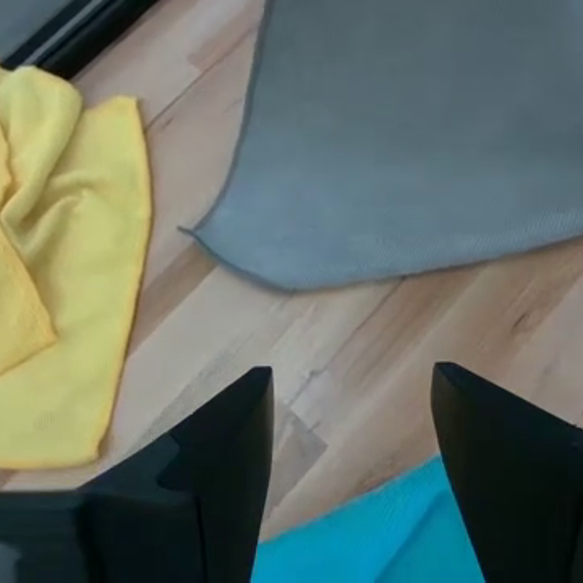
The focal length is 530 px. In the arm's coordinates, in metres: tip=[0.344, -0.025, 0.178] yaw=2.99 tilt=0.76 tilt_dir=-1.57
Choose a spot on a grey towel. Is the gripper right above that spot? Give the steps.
Grey towel: at (463, 128)
Going straight down, the gripper lands at: (371, 468)
Gap right in the picture ≈ 0.067 m
Gap up in the picture ≈ 0.191 m
Picture right, in the arm's axes = (cos(yaw), sin(yaw)) = (cos(2.99), sin(2.99)) = (-0.989, 0.151)
Picture up, in the arm's axes = (-sin(yaw), cos(yaw)) = (-0.151, -0.989)
Move = gap right × picture right + gap up × picture up = 0.067 × (-0.989, 0.151) + 0.191 × (-0.151, -0.989) = (-0.095, -0.179) m
New position = tip + move = (0.344, -0.025) + (-0.095, -0.179) = (0.249, -0.204) m
Distance to move = √((-0.095)² + (-0.179)²) = 0.203 m
Lined up (within 0.02 m)? 0.203 ≥ 0.02, so no
